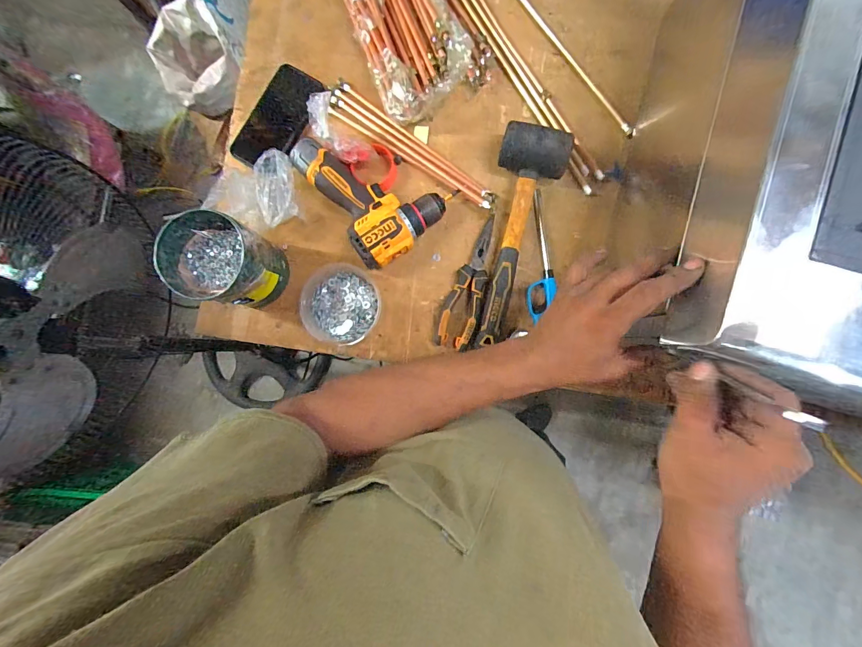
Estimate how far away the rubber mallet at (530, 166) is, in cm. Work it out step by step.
Edges: (543, 125), (487, 345)
Actual size: about 31.4 cm
Size in the image = sqrt((543 - 487)^2 + (345 - 125)^2) = 227 px
Focal length: about 360 px
Depth = focal length * actual size / size in the image = 360 * 31.4 / 227 = 49.8 cm
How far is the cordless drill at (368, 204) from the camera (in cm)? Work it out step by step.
Edges: (289, 153), (445, 213)
Actual size: about 24.3 cm
Size in the image = sqrt((445 - 289)^2 + (213 - 153)^2) = 167 px
Depth = focal length * actual size / size in the image = 360 * 24.3 / 167 = 52.4 cm
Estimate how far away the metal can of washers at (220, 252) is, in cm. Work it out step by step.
Edges: (153, 249), (288, 266)
Actual size: about 18.7 cm
Size in the image = sqrt((288 - 153)^2 + (266 - 249)^2) = 136 px
Depth = focal length * actual size / size in the image = 360 * 18.7 / 136 = 49.5 cm
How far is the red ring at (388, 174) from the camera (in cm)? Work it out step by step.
Edges: (358, 162), (387, 192)
Actual size: about 6.2 cm
Size in the image = sqrt((387 - 358)^2 + (192 - 162)^2) = 42 px
Depth = focal length * actual size / size in the image = 360 * 6.2 / 42 = 53.1 cm
